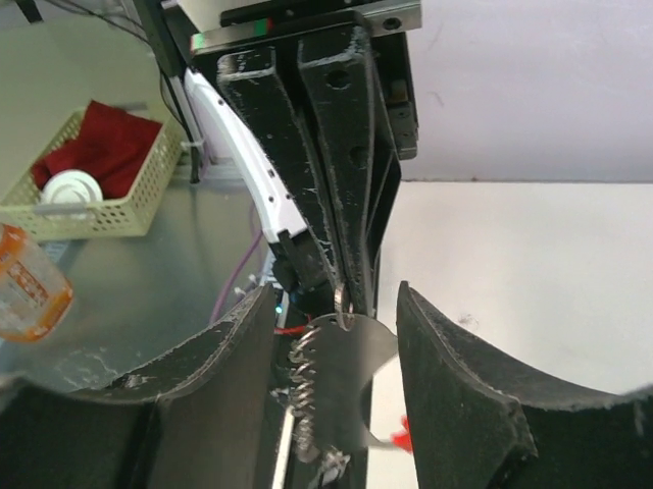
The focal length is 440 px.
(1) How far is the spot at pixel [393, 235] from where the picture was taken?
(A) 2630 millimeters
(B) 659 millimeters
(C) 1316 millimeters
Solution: (B)
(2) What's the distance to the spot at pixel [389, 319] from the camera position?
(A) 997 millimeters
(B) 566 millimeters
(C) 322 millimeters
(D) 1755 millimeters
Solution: (B)
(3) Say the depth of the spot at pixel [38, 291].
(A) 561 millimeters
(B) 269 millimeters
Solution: (A)
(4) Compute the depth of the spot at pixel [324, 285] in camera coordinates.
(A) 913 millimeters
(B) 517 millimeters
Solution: (B)
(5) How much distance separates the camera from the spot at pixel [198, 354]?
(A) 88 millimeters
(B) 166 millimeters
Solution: (A)
